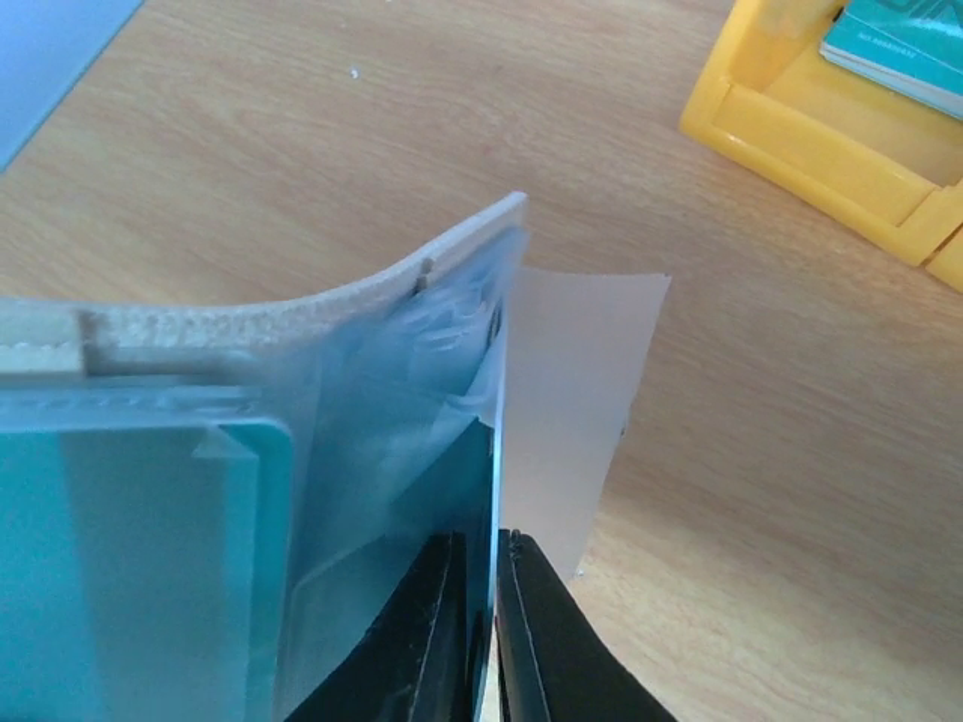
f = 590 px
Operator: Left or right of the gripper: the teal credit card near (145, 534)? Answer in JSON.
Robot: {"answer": "left"}
